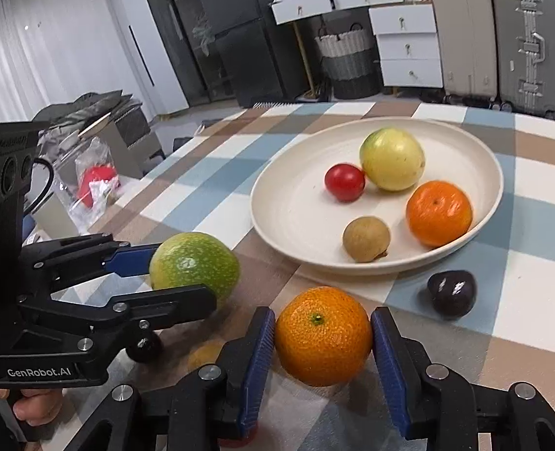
Please identify which of the surface at column 319, row 242 and the surface at column 170, row 74 is nearest the camera. Tell me briefly. Answer: The surface at column 319, row 242 sits closer.
What's the camera depth reading for the surface at column 161, row 86? No need to be exact. Tell me briefly. Answer: Approximately 296 centimeters.
Quick check: how far is the dark plum near column 451, row 293 from the surface at column 166, row 84? No need to be exact. Tell me briefly. Answer: About 347 centimeters.
How distant is the surface at column 161, row 86 from the surface at column 170, row 74? No need to be exact. Tell me briefly. Answer: Estimated: 29 centimeters.
So how far away from us is the dark plum near column 451, row 293 in this picture? No need to be exact. Tell me briefly. Answer: It's about 13 centimeters away.
